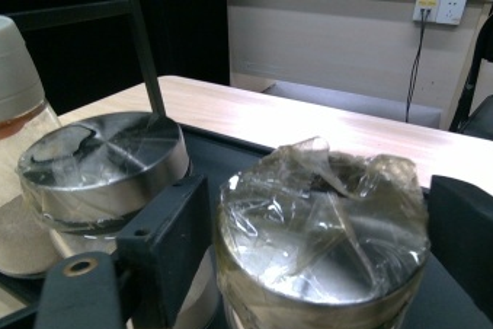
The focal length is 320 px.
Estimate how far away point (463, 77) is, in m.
1.392
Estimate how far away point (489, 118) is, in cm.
97.6
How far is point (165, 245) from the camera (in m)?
0.068
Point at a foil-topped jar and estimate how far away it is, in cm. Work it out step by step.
Position in the image: (322, 243)
Edge pixels: (215, 243), (428, 243)
Span in pixels = 428 - 215 = 213 px
Actual span: about 5.6 cm
Depth = focal length * actual span / span in pixels = 320 * 5.6 / 213 = 8.4 cm
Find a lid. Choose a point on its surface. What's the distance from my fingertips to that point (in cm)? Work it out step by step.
Where the fingertips would meet: pixel (314, 194), depth: about 11.2 cm
Lid: pixel (13, 92), depth: about 11.6 cm
Ahead = object depth - fingertip depth = 11.6 - 11.2 = 0.4 cm
Right of the fingertips: about -11.0 cm
Down from the fingertips: about -3.7 cm
Distance = sqrt(ahead^2 + right^2 + down^2) = sqrt(0.4^2 + (-11.0)^2 + (-3.7)^2) = 11.6 cm
